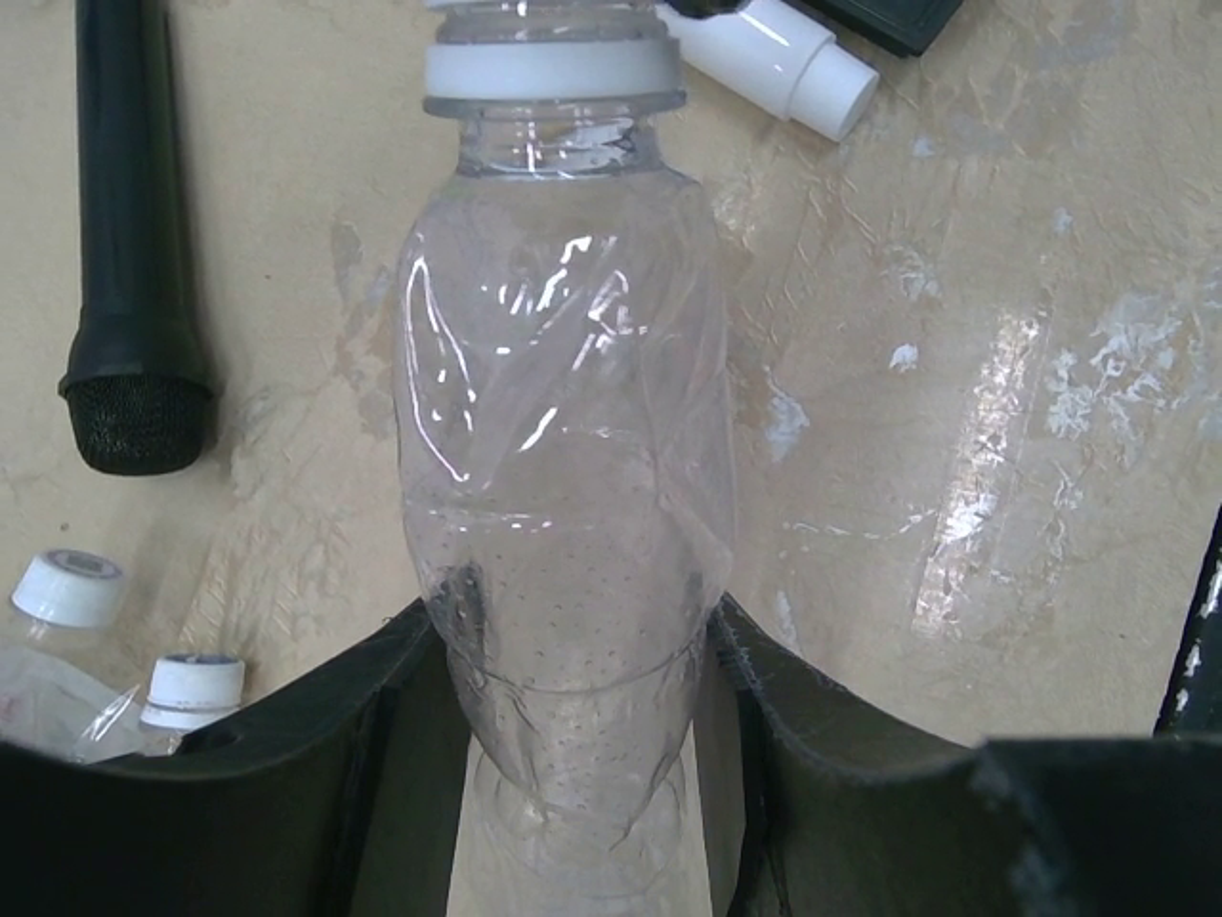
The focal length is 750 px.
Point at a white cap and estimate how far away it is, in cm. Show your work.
Location: (69, 587)
Edge pixels: (58, 625), (79, 552)
Size in the image = √((79 − 58)² + (625 − 552)²) = 76 px
Physical size ≈ 2.7 cm
Depth = focal length × physical size ÷ size in the image = 750 × 2.7 ÷ 76 = 26.6 cm
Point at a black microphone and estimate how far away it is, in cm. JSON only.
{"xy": [138, 392], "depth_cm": 26.7}
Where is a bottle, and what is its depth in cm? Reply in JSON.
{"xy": [562, 396], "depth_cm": 8.6}
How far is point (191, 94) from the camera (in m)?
0.33
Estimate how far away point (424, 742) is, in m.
0.10
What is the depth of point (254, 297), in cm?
30.8
